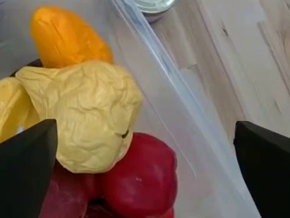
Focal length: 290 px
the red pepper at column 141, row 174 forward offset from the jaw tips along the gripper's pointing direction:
2.7 in
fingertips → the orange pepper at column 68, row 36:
4.3 in
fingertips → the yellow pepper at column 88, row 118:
2.6 in
